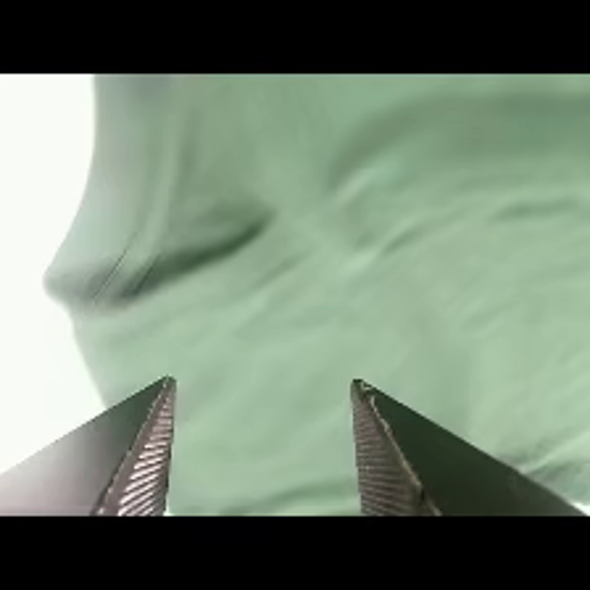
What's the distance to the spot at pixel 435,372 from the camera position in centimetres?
30.1 cm
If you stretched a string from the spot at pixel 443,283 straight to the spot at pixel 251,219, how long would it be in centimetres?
9.1 cm
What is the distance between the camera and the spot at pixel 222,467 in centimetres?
30.9 cm
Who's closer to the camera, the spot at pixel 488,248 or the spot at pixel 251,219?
the spot at pixel 251,219
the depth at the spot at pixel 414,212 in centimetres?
23.8 cm
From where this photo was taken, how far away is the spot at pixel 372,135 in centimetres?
21.3 cm
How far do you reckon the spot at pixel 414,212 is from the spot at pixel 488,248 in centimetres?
4.2 cm
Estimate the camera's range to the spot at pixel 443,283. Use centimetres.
26.5 cm
